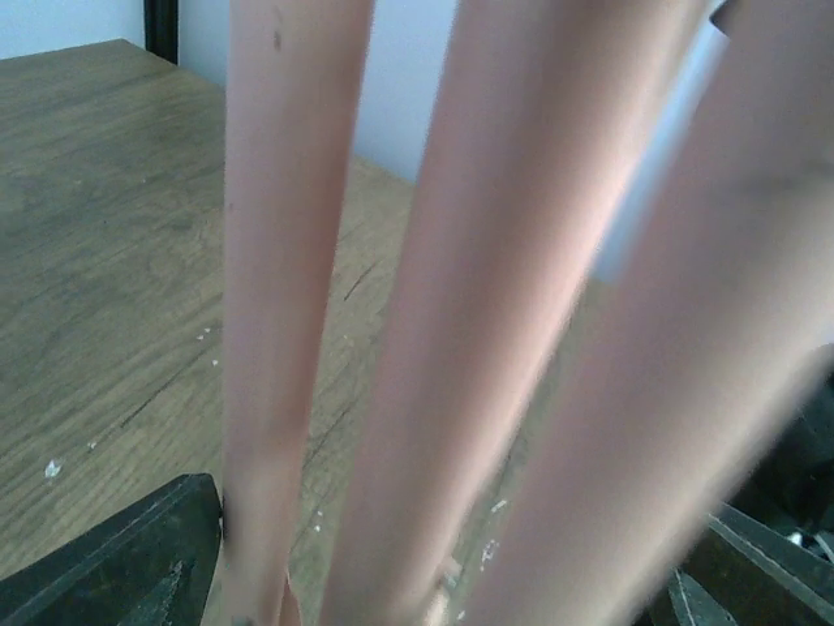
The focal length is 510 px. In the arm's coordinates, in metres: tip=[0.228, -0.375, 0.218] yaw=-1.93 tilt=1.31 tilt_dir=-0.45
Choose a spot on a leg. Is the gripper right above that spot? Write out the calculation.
Leg: pixel (549, 101)
Going straight down, the gripper lands at: (425, 503)
Gap right in the picture ≈ -0.013 m, ignoring height (the point only appears right of the landing spot because of the viewpoint)
Gap up in the picture ≈ -0.004 m
Picture right, in the arm's axes = (cos(yaw), sin(yaw)) = (cos(-1.93), sin(-1.93)) = (-0.352, -0.936)
Picture up, in the arm's axes = (-sin(yaw), cos(yaw)) = (0.936, -0.352)
Move = gap right × picture right + gap up × picture up = -0.013 × (-0.352, -0.936) + (-0.004) × (0.936, -0.352) = (0.001, 0.014) m
New position = tip + move = (0.228, -0.375) + (0.001, 0.014) = (0.229, -0.361) m
Length of the move = √(0.001² + 0.014²) = 0.014 m
Lined up (within 0.02 m)? 0.014 < 0.02, so yes
